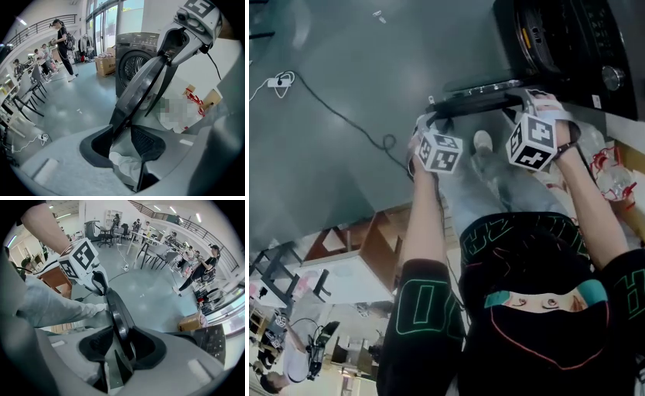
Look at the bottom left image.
Prompt: The surface at (124, 300) and the surface at (114, 274): distance (m)? Leave out the unit.
Response: 0.614

Prompt: The surface at (137, 296) and the surface at (160, 262): distance (m)? Leave out the unit.
Response: 1.384

Prompt: The surface at (146, 317) and the surface at (134, 299): distance (m)? Leave out the unit.
Response: 0.351

Prompt: What's the range from the camera to the surface at (114, 274) (m)? Leave out the unit.
Response: 1.136

Prompt: Along the viewing direction, how far away is the surface at (134, 299) (m)? Leave out the unit.
Response: 0.953

Prompt: How far does the camera sit from the surface at (124, 300) (m)? Leave out the unit.
Response: 0.907

